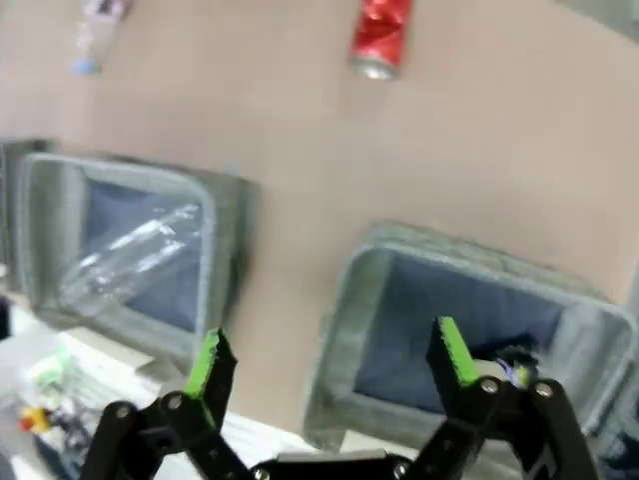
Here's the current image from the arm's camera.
(1) Tell me whether the point at x=302, y=174 is closer to the camera than the point at x=57, y=53. Yes or no?
Solution: Yes.
(2) Okay, the point at x=576, y=360 versus the point at x=86, y=244: which one's closer to the camera? Reply in plain English.
Solution: Between the point at x=576, y=360 and the point at x=86, y=244, the one closer to the camera is the point at x=576, y=360.
(3) Identify whichever of the point at x=562, y=108 and the point at x=202, y=464 lies farther from the camera. Reply in plain English.
Solution: Comparing the point at x=202, y=464 and the point at x=562, y=108, the more distant object is the point at x=562, y=108.
(4) How much distance separates the camera from the point at x=546, y=210, in cm? Roughly is fine. Reply in plain English.
Solution: In this image, the depth of the point at x=546, y=210 is roughly 26 centimetres.
(5) Report the point-to-point distance between the point at x=546, y=210 and the point at x=302, y=174. (Unit: cm) Roughly is fine. Reply in plain English.
Solution: Between the point at x=546, y=210 and the point at x=302, y=174, the distance is 22 centimetres.
